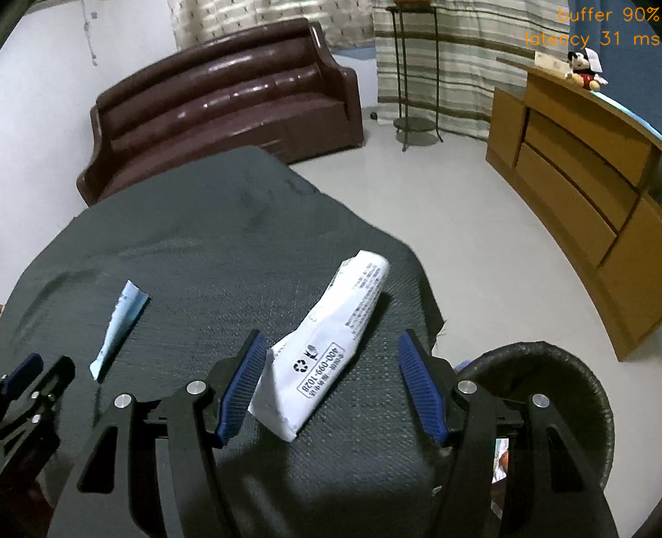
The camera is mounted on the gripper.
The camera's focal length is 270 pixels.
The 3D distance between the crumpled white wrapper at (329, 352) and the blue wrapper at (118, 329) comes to 16.3 centimeters.
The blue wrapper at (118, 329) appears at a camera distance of 15.0 centimeters.
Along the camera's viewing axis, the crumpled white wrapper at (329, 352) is 11.4 centimeters out.
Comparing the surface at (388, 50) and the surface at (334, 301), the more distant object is the surface at (388, 50).
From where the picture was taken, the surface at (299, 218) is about 24.7 centimeters away.
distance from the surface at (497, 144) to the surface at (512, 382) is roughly 137.4 centimeters
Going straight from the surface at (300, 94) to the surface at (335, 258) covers 181.1 centimeters.
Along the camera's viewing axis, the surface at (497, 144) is 111.3 centimeters out.
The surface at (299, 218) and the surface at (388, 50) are 186.8 centimeters apart.
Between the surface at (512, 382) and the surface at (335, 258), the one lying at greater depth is the surface at (512, 382).
